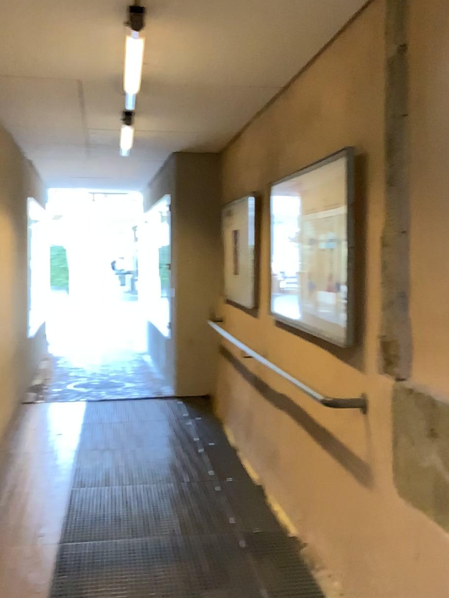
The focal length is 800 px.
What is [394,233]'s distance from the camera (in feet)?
10.2

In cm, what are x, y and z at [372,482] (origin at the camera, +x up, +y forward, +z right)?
(-76, 329, 61)

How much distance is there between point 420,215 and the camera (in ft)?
9.49

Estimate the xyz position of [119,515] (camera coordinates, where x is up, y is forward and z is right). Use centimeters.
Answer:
(-123, 460, -59)

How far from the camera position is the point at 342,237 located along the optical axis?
360 cm

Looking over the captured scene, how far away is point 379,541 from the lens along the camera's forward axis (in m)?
3.18

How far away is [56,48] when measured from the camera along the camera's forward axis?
3993 mm

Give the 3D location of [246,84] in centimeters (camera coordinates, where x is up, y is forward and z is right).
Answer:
(132, 485, 13)

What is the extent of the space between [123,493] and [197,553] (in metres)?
1.08

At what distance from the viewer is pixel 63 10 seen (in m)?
3.38

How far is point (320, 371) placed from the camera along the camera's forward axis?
4.03 metres

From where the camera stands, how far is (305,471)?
13.9ft

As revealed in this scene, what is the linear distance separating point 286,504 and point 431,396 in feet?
6.45

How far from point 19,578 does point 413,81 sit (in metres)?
2.78

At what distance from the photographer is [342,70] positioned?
374 cm
